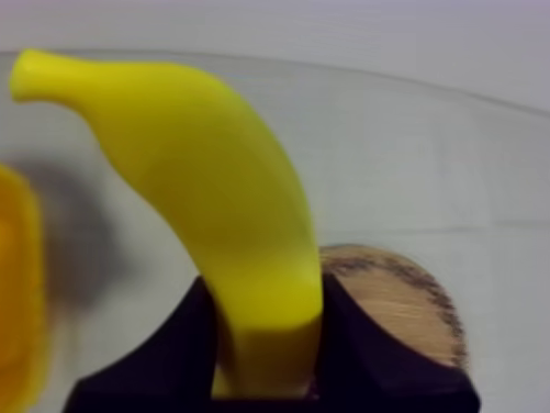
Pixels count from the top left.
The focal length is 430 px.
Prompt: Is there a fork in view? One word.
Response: No

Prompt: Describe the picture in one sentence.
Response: A yellow toy-like banana is held between dark gripper fingers above a pale surface.

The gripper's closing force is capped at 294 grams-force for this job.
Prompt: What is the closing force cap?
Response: The closing force cap is 294 grams-force.

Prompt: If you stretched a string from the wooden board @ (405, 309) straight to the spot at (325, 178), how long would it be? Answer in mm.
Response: 186 millimeters.

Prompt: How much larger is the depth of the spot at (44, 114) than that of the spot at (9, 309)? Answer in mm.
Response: 69 millimeters.

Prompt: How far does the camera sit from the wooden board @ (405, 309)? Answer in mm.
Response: 486 millimeters.

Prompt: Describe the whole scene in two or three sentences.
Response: A smooth yellow banana is held upright between dark gripper fingers at the bottom of the view. Behind it is a pale surface with a round, wood-coloured item that has a dark patterned rim. Part of a yellow-orange object shows at the left edge.

